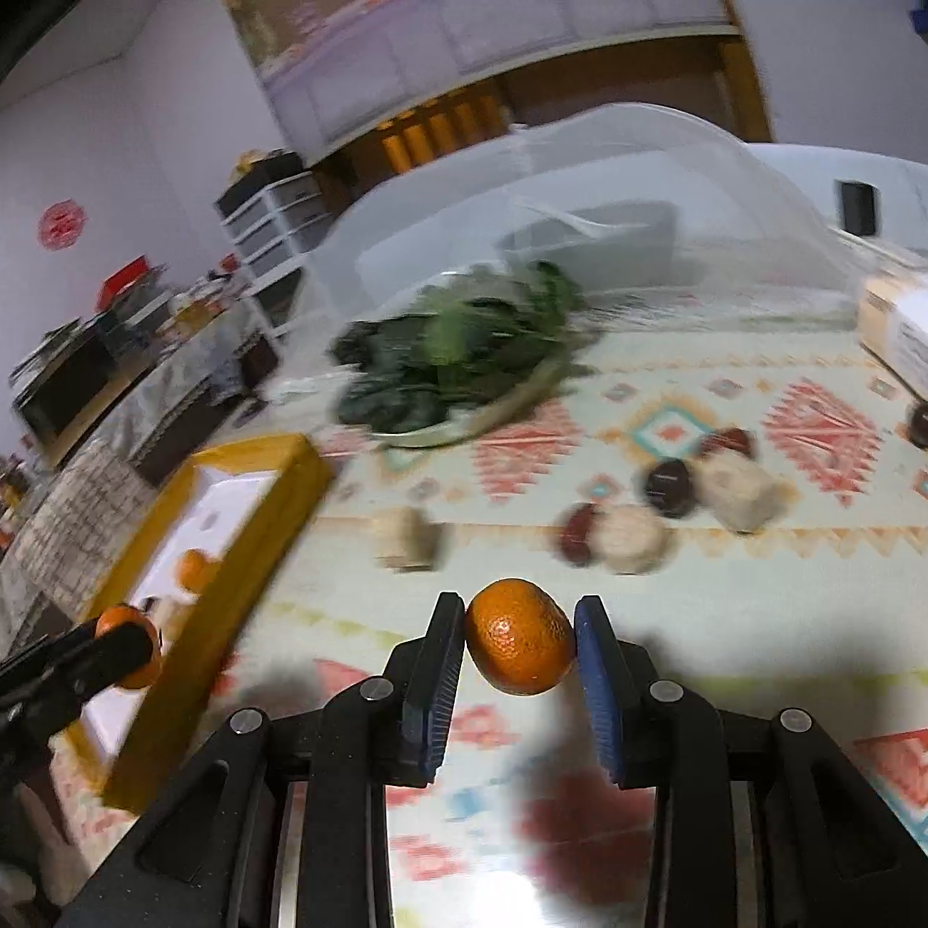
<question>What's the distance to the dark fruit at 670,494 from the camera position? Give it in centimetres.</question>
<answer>Roughly 19.0 centimetres.</answer>
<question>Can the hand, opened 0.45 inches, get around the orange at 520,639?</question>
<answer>No.</answer>
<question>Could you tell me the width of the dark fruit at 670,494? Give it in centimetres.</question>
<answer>It measures about 2.3 centimetres.</answer>
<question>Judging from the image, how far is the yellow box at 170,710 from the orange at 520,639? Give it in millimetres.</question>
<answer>About 242 millimetres, straight-line.</answer>
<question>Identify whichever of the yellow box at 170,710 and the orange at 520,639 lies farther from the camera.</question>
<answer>It would be the yellow box.</answer>
